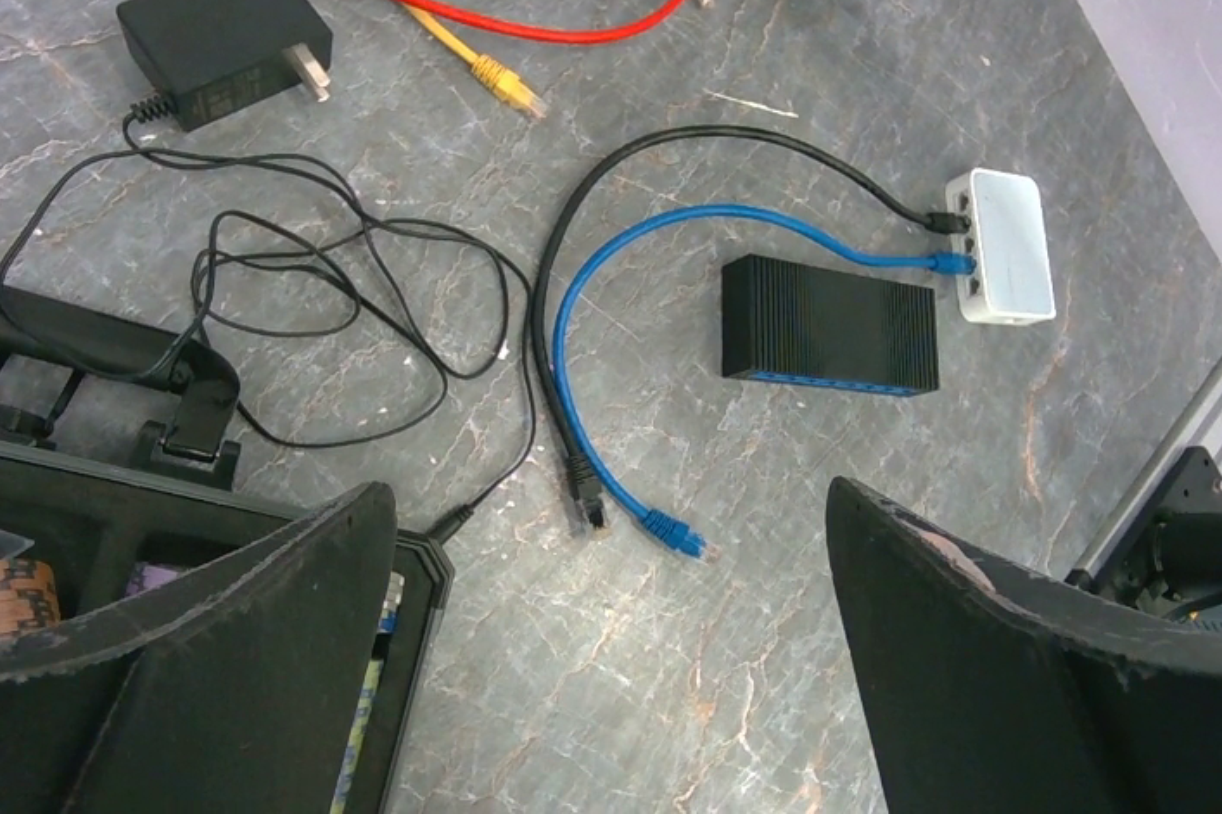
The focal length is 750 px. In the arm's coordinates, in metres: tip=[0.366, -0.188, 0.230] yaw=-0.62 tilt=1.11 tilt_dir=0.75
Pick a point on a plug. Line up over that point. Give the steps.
Plug: at (230, 44)
Spot straight below the gripper: (437, 524)
Error right in the image ≈ -0.099 m
Error up in the image ≈ 0.197 m
Image right, in the arm's axes = (cos(yaw), sin(yaw)) = (cos(-0.62), sin(-0.62)) = (0.814, -0.581)
Image up, in the arm's axes = (-sin(yaw), cos(yaw)) = (0.581, 0.814)
Move = error right · image right + error up · image up = -0.099 · (0.814, -0.581) + 0.197 · (0.581, 0.814) = (0.034, 0.218) m
Goal = tip + move = (0.366, -0.188) + (0.034, 0.218) = (0.400, 0.030) m
Distance to move = √(0.034² + 0.218²) = 0.221 m
Lined up to begin with (within 0.02 m)? 0.221 ≥ 0.02, so no
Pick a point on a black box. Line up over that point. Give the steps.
Black box: at (827, 329)
Spot straight below the gripper: (437, 524)
Error right in the image ≈ 0.213 m
Error up in the image ≈ 0.111 m
Image right, in the arm's axes = (cos(yaw), sin(yaw)) = (cos(-0.62), sin(-0.62)) = (0.814, -0.581)
Image up, in the arm's axes = (-sin(yaw), cos(yaw)) = (0.581, 0.814)
Move = error right · image right + error up · image up = 0.213 · (0.814, -0.581) + 0.111 · (0.581, 0.814) = (0.238, -0.033) m
Goal = tip + move = (0.366, -0.188) + (0.238, -0.033) = (0.604, -0.221) m
Distance to move = √(0.238² + (-0.033)²) = 0.240 m
Lined up to begin with (within 0.02 m)? 0.240 ≥ 0.02, so no
